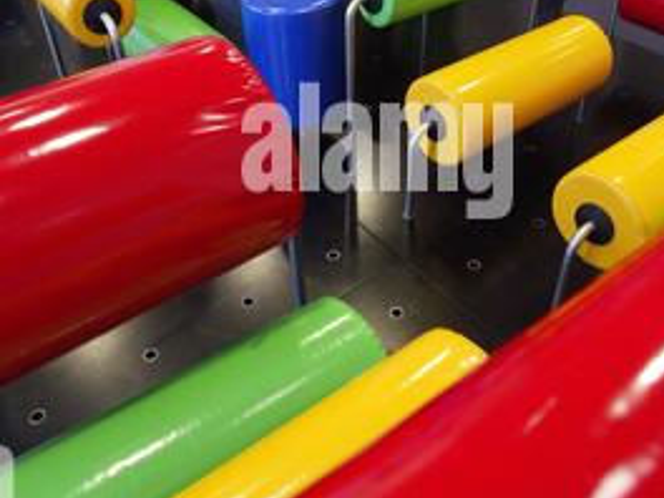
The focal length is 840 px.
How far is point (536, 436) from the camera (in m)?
0.767
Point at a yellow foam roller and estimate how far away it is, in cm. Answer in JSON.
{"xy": [509, 81], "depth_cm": 163.5}
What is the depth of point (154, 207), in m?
1.109
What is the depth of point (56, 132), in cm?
107.4
